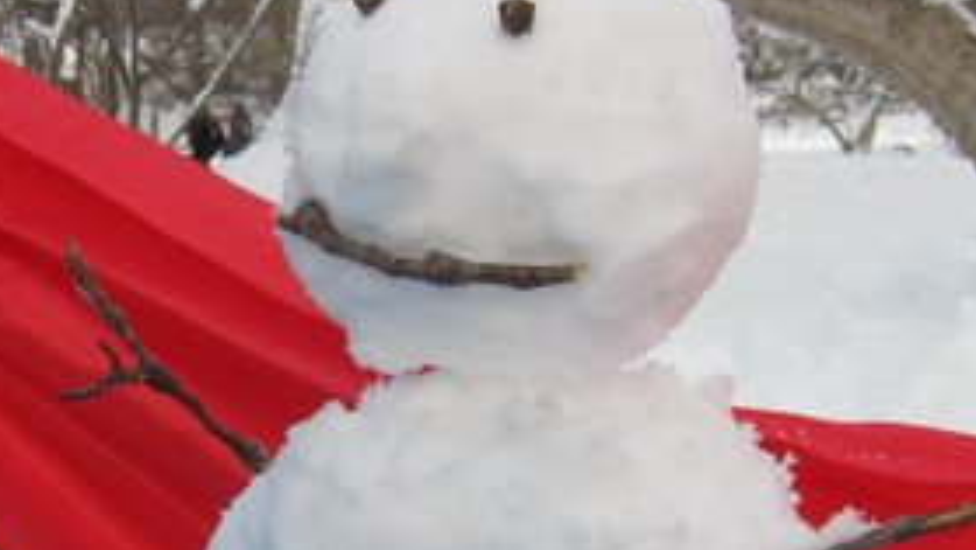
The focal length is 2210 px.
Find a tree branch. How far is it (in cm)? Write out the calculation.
Location: (421, 264)
Endpoints: (281, 225), (578, 278)
Span in the image = sqrt((578 - 281)^2 + (278 - 225)^2) = 302 px
Real span: about 13.7 cm
Distance from the camera = focal length * real span / span in the image = 2210 * 13.7 / 302 = 100.3 cm
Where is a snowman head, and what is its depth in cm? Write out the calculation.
Location: (519, 155)
Endpoints: (302, 278), (732, 33)
Span in the image = sqrt((732 - 302)^2 + (278 - 33)^2) = 495 px
Real span: about 21.6 cm
Distance from the camera = focal length * real span / span in the image = 2210 * 21.6 / 495 = 96.4 cm
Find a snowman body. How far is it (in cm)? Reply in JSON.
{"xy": [620, 530], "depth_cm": 93.6}
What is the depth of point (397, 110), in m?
0.960
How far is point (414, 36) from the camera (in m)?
0.962
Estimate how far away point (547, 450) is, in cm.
96.1
